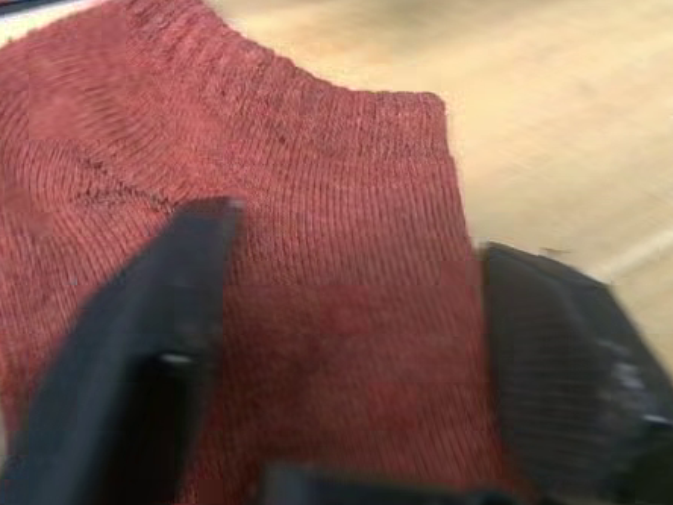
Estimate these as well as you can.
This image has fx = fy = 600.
Find the depth of pixel (x=156, y=125). [inches] 4.3in
Not the pixel distance, the real one: how far is pixel (x=100, y=249) from the rust-red sock near (x=244, y=243), in inches? 0.9in
Find the distance between pixel (x=352, y=387) and pixel (x=373, y=360). [inches] 0.2in
From the camera, how far is the rust-red sock near (x=244, y=243), in inches? 4.1in
Estimate how far from the lens pixel (x=373, y=360) is. [inches] 3.8in
